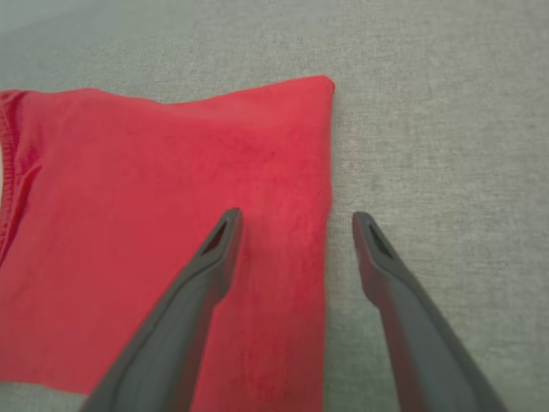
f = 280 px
* **more remote of the surface at (246, 70) and the surface at (330, 149):** The surface at (246, 70).
* **distance the surface at (497, 131) to the surface at (43, 250):** 23.1 cm.
* **the surface at (497, 131) vs the surface at (43, 138) nearer:** The surface at (497, 131).
* **3D distance between the surface at (43, 138) and the surface at (75, 158):** 3.4 cm.
